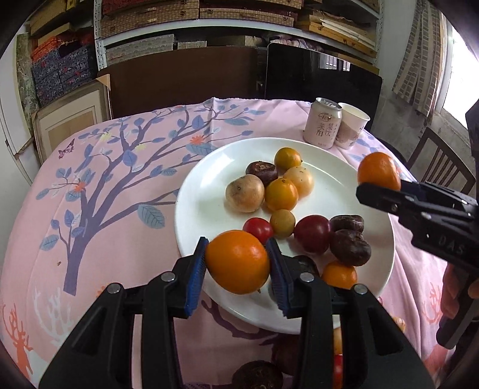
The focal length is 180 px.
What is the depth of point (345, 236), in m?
0.136
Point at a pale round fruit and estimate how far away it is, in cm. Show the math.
Location: (244, 193)
Endpoints: (225, 194), (264, 193)
Apparent size = sqrt((264 - 225)^2 + (194 - 193)^2) = 39 px
True size ≈ 4.1 cm
Distance from the camera = focal length * true size / apparent size = 180 * 4.1 / 39 = 18.9 cm
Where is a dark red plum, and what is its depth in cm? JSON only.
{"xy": [312, 233], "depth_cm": 15.6}
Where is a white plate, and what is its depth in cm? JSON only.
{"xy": [203, 206], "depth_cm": 20.2}
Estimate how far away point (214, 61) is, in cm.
77.6
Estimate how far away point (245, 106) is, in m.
0.421
